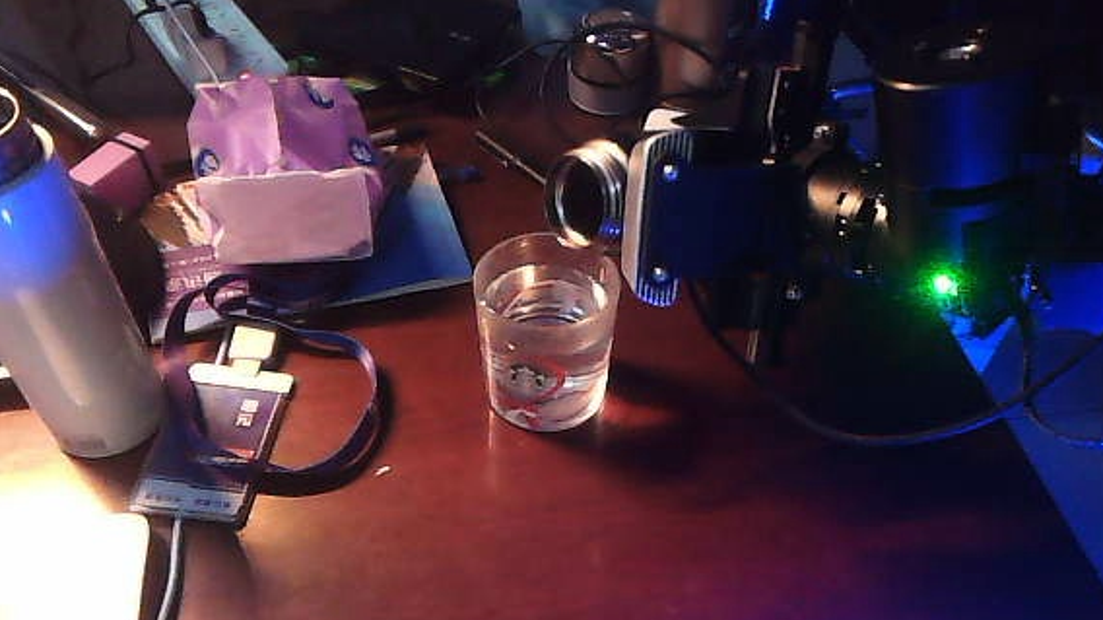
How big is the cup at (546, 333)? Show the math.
True size ≈ 11.2 cm
Edges: (546, 234), (546, 430)
Size in pixels = 430 − 234 = 196 px
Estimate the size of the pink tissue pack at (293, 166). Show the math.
True size ≈ 12.0 cm
Edges: (194, 171), (381, 163)
Size in pixels = √((381 − 194)² + (171 − 163)²) = 187 px
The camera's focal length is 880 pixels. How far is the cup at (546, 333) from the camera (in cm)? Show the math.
Distance = focal length × true size / size in pixels = 880 × 11.2 / 196 = 50.3 cm
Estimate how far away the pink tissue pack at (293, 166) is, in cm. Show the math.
Distance = focal length × true size / size in pixels = 880 × 12.0 / 187 = 56.5 cm
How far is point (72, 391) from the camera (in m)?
0.46
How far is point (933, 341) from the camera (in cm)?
58.2
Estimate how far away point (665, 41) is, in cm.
68.9
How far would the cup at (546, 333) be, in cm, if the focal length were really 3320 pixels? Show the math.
Distance = focal length × true size / size in pixels = 3320 × 11.2 / 196 = 189.7 cm
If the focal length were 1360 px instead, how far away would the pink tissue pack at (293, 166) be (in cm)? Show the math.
Distance = focal length × true size / size in pixels = 1360 × 12.0 / 187 = 87.3 cm
